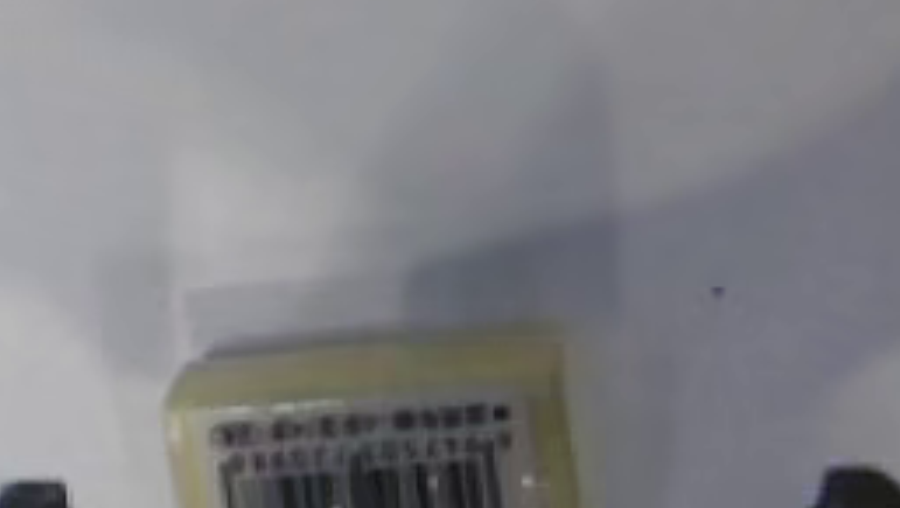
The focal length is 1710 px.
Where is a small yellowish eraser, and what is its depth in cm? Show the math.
Position in the image: (372, 485)
Edge pixels: (179, 497), (573, 468)
Size in the image = √((573 - 179)² + (497 - 468)²) = 395 px
Actual size ≈ 3.3 cm
Depth = focal length × actual size / size in the image = 1710 × 3.3 / 395 = 14.3 cm
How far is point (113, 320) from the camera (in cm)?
15.1
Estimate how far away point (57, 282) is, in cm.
15.0
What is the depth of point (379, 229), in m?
0.146
